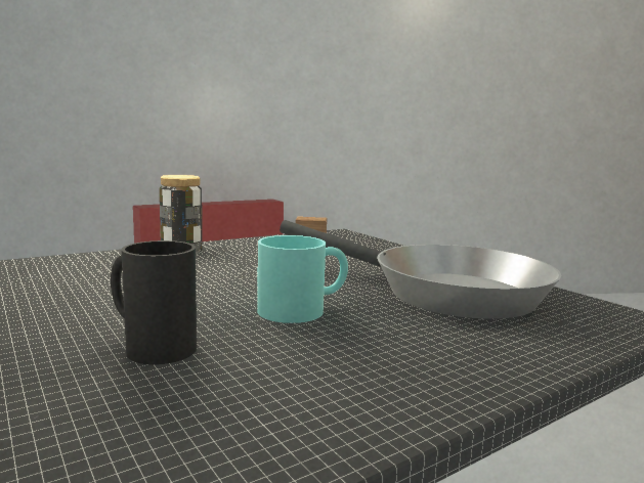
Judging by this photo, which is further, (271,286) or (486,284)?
(486,284)

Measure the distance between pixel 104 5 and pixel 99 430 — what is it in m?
2.689

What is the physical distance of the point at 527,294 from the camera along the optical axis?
0.588 meters

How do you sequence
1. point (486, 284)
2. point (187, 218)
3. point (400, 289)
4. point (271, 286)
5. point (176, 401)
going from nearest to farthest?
point (176, 401) < point (271, 286) < point (400, 289) < point (486, 284) < point (187, 218)

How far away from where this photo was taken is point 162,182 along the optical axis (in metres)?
0.837

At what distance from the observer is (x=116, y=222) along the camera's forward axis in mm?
2733

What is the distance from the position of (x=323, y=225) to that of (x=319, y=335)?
44.7 centimetres

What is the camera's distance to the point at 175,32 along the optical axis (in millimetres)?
2591

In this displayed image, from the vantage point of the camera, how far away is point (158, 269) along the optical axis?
43.7 centimetres

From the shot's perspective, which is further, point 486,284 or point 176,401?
point 486,284

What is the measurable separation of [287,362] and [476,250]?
43.7 cm

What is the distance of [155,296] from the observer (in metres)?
0.441

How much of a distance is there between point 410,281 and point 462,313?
72 mm

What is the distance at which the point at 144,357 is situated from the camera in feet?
1.485

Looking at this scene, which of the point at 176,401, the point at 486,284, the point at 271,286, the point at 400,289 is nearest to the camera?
the point at 176,401

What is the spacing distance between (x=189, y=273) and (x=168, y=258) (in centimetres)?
2.9

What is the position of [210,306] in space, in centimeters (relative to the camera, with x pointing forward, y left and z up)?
(61.2, 13.6, -7.9)

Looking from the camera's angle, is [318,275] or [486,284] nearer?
[318,275]

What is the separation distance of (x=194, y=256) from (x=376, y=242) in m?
0.612

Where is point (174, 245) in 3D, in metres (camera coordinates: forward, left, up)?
(0.494, 0.145, -0.004)

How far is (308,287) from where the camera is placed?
0.565 meters

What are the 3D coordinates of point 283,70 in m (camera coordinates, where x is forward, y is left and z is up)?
(2.722, 0.210, 0.928)

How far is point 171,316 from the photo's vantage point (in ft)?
1.476
